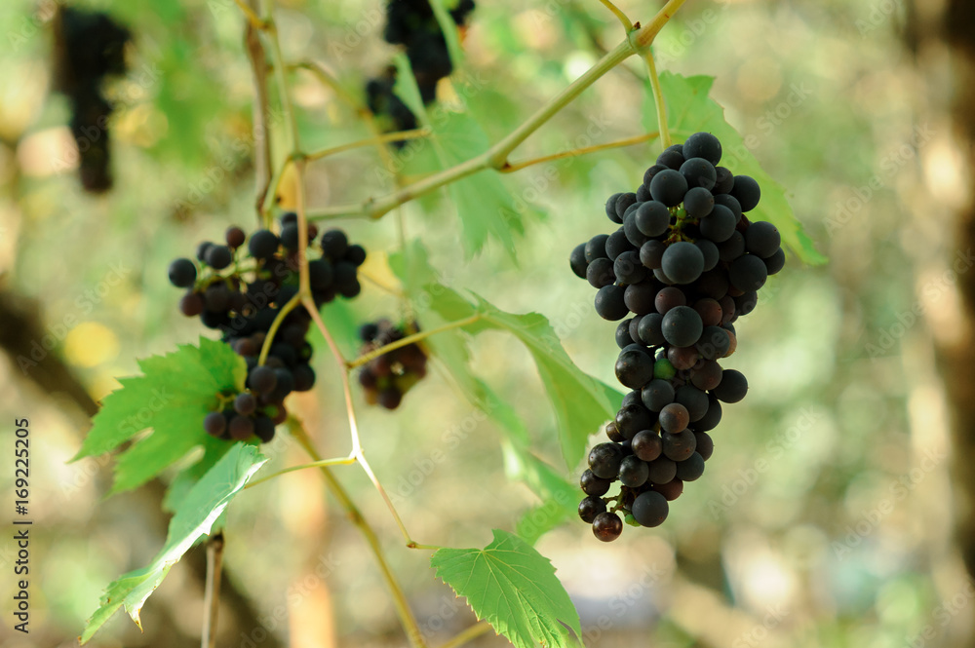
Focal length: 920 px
Which is farther away in this picture, the grape stem located at [578, 152] or the bunch of dark grapes located at [672, 325]? the grape stem
Tell me how far into the scene the green grape leaf located at [735, 154] sits, measured from the camera. (in millimetres) 354 millimetres
Which object, pixel [257, 283] or pixel [597, 498], has more distance to the camera? pixel [257, 283]
Camera distance of pixel [731, 246]? (in millimetres) 297 millimetres
distance camera pixel [651, 441]
(in millimetres) 286 millimetres
How far off is pixel [257, 283] from the grape stem located at [578, 152]? (in millimetres) 164 millimetres
Give me the direct distance from pixel [597, 498] to the green grape leaf located at [735, 154]. (in millimetres) 147 millimetres
